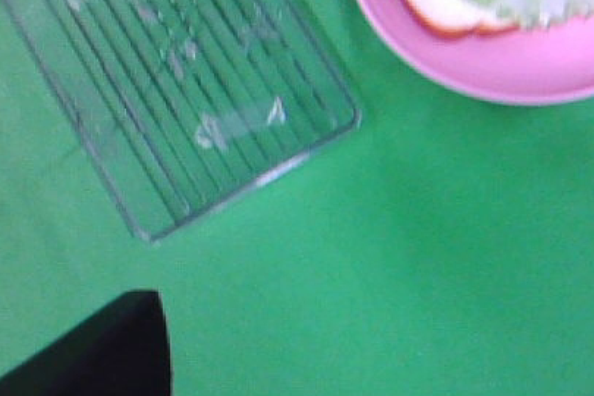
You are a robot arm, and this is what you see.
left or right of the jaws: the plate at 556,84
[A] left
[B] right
B
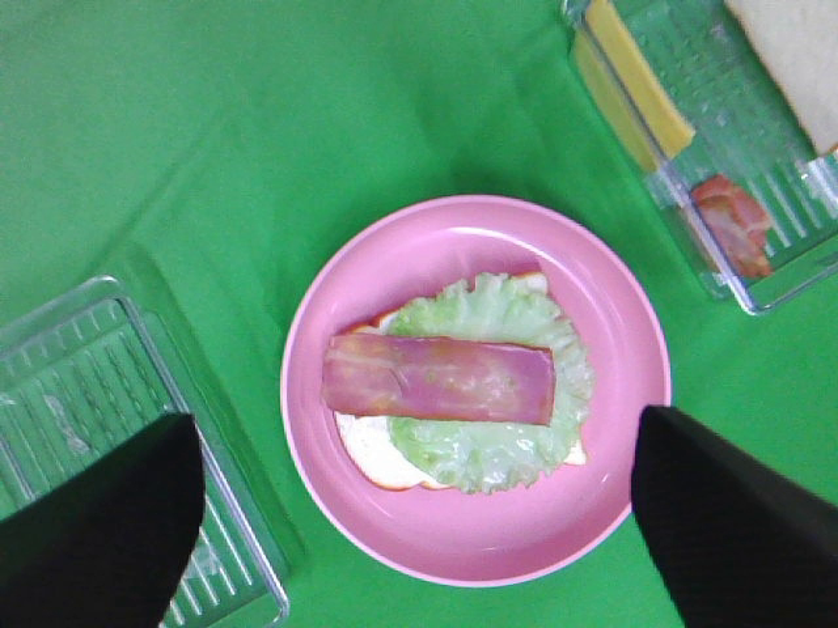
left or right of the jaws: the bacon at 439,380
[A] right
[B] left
A
